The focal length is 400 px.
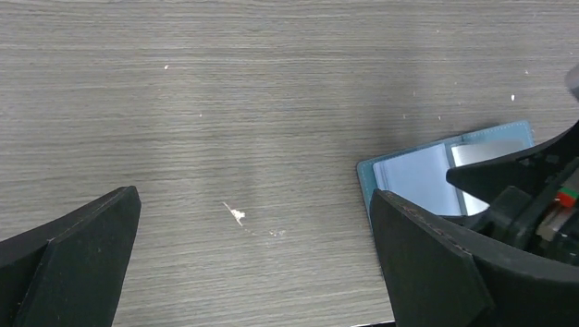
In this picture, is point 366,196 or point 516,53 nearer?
point 366,196

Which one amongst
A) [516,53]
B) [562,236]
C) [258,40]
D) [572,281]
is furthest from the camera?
[516,53]

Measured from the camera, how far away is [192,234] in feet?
0.999

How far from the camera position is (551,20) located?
1.302 feet

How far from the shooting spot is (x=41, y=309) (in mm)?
81

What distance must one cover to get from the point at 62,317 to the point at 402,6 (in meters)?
0.352

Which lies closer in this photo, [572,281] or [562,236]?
[572,281]

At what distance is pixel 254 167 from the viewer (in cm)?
31.8

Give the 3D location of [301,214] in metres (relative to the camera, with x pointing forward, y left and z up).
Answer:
(0.328, -0.009, -0.041)

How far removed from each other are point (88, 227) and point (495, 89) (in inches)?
14.85

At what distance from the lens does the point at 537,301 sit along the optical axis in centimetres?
6.5

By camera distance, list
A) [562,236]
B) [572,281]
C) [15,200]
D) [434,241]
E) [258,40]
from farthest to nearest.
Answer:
[258,40], [15,200], [562,236], [434,241], [572,281]

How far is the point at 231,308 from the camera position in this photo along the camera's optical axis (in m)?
0.312

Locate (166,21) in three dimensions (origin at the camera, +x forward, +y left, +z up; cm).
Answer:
(30.1, 9.6, 11.1)

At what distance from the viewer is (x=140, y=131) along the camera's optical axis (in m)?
0.295

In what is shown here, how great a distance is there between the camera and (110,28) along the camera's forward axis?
0.290 m

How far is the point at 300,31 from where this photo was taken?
0.330 m

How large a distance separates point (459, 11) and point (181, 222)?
308mm

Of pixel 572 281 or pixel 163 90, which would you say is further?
pixel 163 90

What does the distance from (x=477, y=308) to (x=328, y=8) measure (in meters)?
0.301

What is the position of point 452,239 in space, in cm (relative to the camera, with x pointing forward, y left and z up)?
(9.8, -3.8, -1.8)

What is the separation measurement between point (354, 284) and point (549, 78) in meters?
0.272
